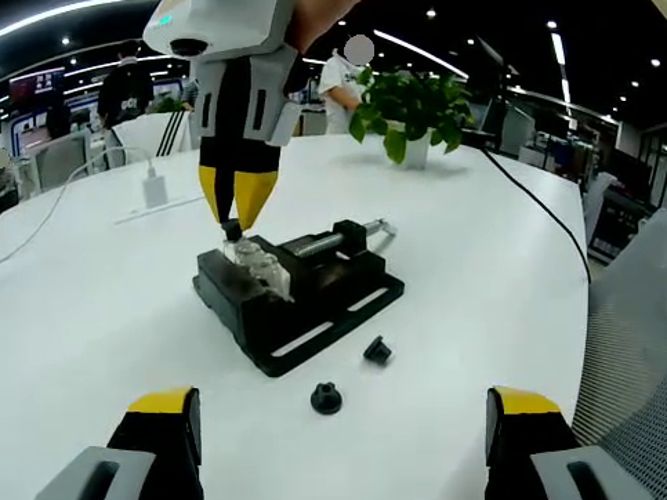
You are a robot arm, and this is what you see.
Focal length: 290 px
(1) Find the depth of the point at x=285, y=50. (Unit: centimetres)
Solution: I'd say 14.6 centimetres.
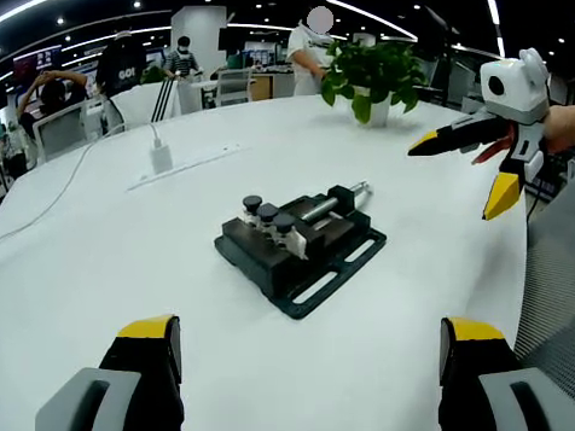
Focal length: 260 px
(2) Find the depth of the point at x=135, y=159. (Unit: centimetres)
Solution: I'd say 54.3 centimetres.
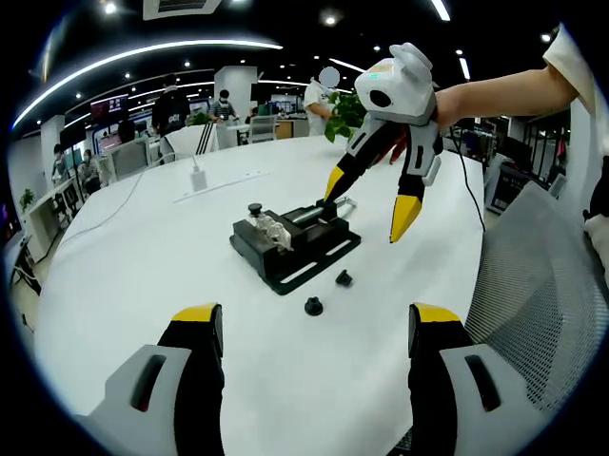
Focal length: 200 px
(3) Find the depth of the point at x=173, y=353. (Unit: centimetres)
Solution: I'd say 4.7 centimetres.
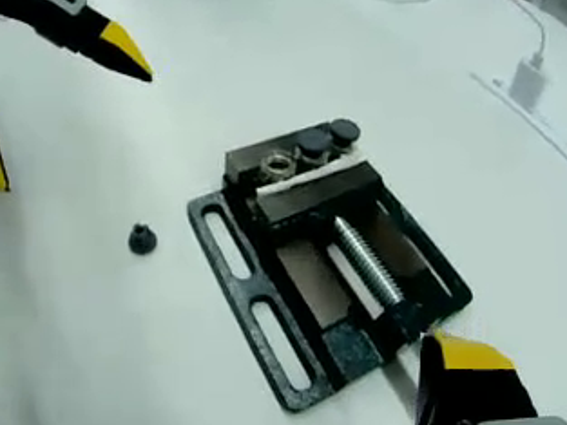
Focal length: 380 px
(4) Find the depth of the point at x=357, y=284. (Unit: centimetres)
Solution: I'd say 20.6 centimetres.
